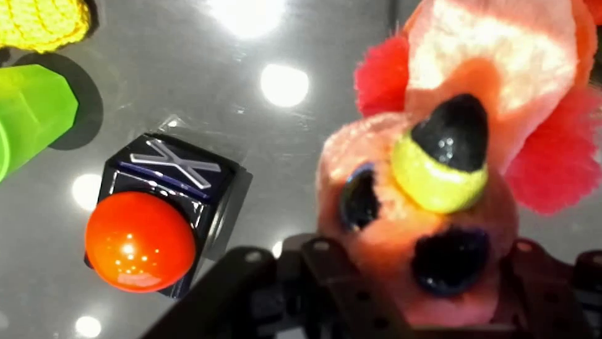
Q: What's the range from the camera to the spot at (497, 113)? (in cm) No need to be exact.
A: 13 centimeters
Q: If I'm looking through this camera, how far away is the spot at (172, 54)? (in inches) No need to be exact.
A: 16 inches
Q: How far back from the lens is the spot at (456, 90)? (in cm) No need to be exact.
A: 13 centimeters
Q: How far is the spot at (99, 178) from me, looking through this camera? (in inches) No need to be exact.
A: 18 inches
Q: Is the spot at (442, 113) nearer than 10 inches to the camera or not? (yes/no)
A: Yes
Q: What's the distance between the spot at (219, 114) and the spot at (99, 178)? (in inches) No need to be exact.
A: 6 inches
